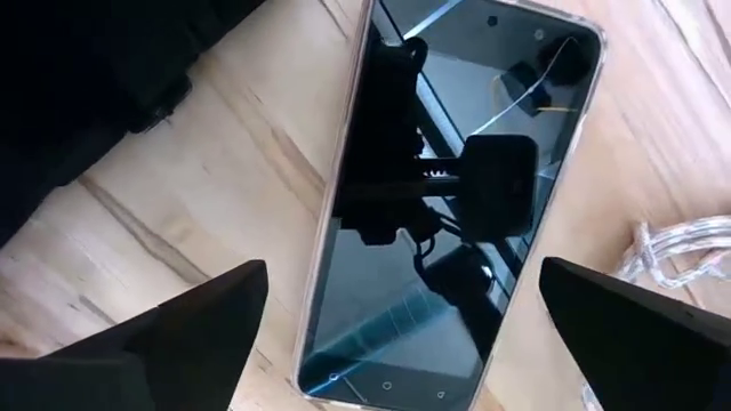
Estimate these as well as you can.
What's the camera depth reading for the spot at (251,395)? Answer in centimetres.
15.7
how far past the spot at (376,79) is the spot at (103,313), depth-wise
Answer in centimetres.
2.7
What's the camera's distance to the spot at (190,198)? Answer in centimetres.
13.2
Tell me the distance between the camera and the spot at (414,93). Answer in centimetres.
12.0
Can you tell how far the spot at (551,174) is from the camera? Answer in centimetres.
12.8
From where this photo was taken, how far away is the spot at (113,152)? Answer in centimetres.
12.7
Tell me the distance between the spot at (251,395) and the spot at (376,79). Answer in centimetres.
13.9
